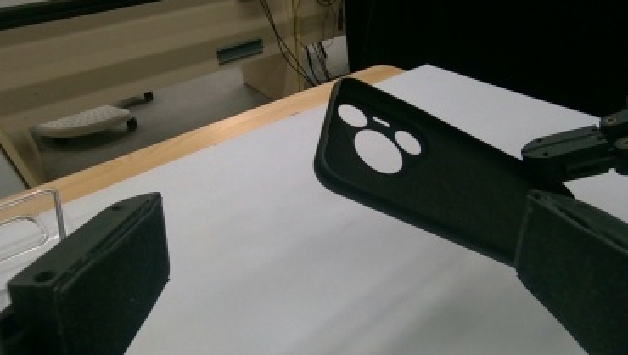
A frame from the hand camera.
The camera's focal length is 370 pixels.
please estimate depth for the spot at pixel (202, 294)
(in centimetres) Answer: 28.3 cm
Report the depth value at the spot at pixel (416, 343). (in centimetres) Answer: 24.2 cm
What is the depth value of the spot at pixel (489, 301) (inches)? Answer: 10.4 in
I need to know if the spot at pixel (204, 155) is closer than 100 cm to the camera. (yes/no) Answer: yes
